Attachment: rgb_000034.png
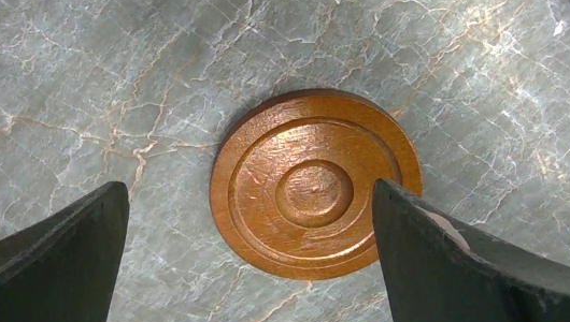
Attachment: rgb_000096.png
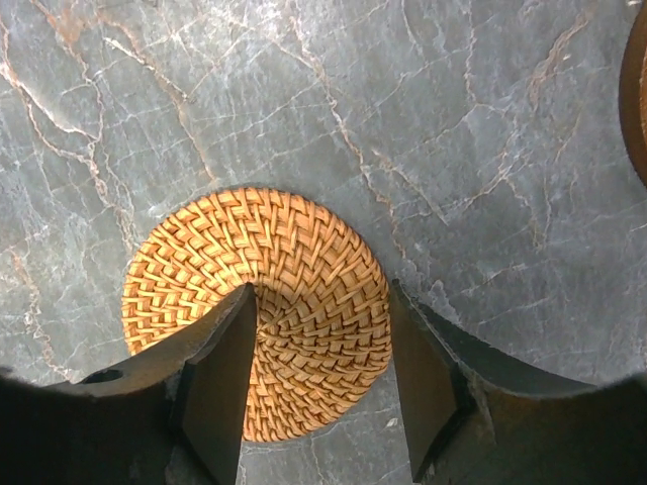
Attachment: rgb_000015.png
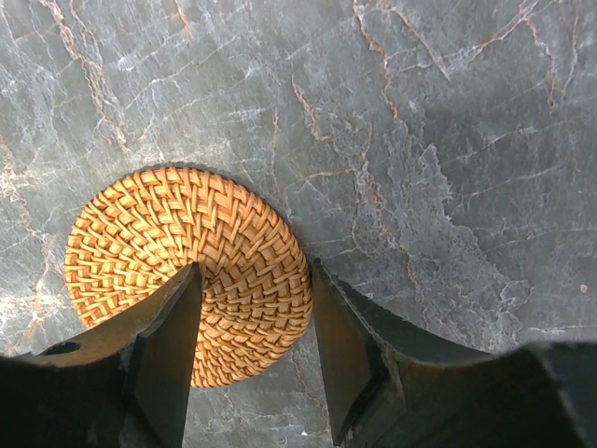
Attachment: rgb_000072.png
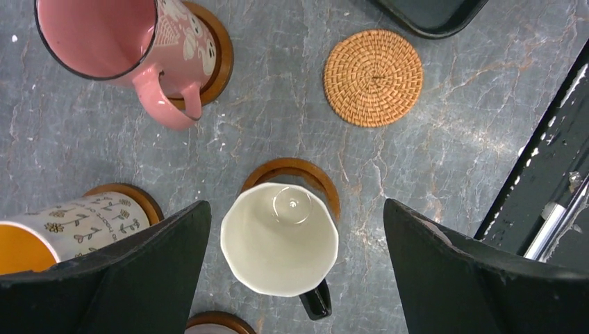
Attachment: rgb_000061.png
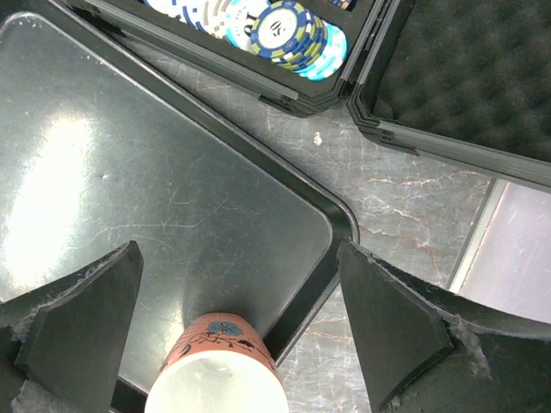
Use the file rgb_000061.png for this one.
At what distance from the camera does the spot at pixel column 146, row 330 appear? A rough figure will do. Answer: 304 mm
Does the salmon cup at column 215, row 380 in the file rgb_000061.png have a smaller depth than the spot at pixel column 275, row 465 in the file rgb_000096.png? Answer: Nope
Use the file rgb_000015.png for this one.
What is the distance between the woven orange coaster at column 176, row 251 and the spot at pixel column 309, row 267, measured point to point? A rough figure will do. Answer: 50 mm
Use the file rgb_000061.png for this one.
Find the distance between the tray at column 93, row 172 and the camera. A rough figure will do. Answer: 290 mm
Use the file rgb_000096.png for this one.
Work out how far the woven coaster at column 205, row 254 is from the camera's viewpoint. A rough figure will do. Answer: 154 mm
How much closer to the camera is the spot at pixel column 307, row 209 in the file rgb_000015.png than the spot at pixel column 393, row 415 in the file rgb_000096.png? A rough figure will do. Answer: 25 mm
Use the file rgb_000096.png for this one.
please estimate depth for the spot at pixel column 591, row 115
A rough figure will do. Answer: 138 mm
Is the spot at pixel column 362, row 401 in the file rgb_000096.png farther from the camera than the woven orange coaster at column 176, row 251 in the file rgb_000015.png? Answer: Yep
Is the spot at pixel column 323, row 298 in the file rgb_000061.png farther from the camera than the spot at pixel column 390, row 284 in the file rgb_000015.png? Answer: Yep
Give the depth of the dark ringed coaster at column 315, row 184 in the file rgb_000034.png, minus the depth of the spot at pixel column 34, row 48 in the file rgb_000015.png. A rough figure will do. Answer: 114 mm
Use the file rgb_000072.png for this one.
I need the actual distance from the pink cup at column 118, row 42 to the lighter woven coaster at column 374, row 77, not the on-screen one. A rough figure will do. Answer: 244 mm
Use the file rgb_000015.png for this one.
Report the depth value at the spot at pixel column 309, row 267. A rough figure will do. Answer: 153 mm
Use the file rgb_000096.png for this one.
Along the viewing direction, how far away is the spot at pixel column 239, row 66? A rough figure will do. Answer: 142 mm
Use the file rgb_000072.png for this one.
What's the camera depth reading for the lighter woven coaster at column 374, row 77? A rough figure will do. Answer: 303 mm
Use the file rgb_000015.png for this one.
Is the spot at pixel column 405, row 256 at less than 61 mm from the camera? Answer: Nope
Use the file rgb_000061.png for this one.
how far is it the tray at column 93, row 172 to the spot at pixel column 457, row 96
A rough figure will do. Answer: 265 mm
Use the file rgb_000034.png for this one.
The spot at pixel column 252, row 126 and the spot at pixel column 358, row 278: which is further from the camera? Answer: The spot at pixel column 358, row 278
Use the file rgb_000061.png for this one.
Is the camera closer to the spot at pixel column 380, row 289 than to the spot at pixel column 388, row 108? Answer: Yep
